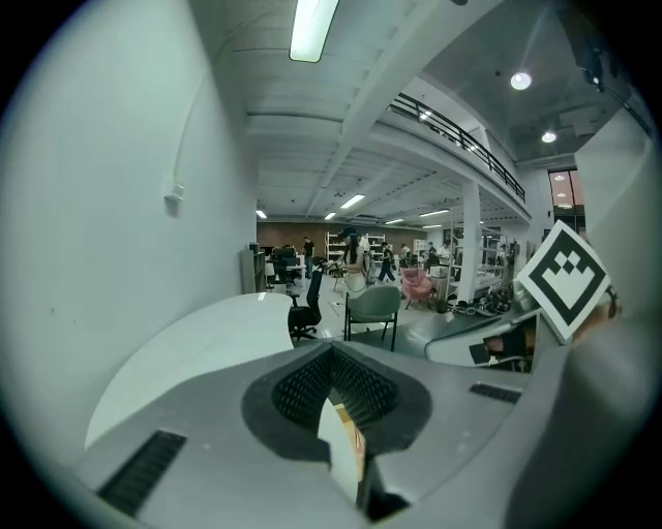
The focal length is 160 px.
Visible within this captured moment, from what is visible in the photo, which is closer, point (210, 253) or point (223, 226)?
point (210, 253)

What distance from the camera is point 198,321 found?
54.9cm

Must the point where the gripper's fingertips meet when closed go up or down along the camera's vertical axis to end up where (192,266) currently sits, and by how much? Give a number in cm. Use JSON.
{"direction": "up", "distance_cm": 5.3}

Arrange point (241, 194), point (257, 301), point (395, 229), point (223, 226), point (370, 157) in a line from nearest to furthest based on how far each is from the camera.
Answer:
point (257, 301), point (223, 226), point (241, 194), point (370, 157), point (395, 229)

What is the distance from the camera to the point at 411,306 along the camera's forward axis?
3.26m

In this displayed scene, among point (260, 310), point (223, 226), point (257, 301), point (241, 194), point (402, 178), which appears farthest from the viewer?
point (402, 178)

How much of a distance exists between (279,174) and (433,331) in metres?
3.82

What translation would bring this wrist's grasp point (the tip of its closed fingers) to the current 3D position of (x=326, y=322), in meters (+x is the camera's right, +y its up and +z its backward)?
(-0.071, -0.933, -2.505)

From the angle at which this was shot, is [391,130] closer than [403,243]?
Yes

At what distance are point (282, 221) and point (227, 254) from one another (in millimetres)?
3716

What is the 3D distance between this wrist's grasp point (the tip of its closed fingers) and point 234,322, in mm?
665

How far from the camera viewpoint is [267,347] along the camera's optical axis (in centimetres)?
45.4

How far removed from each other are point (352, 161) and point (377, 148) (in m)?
0.86

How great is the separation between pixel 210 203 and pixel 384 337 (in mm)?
2164

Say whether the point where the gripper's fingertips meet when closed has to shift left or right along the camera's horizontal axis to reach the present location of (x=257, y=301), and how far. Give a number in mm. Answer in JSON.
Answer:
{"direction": "left", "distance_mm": 443}

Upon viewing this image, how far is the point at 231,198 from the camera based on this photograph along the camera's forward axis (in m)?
1.21

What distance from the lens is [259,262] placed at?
1927mm

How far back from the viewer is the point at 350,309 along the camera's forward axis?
1.39m

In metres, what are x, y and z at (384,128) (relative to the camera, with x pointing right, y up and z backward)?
(0.668, 1.699, -1.507)

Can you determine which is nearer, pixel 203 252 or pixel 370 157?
pixel 203 252

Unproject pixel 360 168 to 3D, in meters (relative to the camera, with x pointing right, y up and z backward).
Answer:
(0.591, 1.891, -2.732)

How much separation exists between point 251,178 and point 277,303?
1873 mm

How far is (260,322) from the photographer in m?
0.61

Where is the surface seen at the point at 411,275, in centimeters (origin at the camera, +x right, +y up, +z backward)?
(199.1, -23.2, -359.4)

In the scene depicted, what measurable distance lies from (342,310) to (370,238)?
2652 millimetres

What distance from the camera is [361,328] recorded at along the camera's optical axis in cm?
221.9

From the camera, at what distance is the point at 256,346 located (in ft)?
1.49
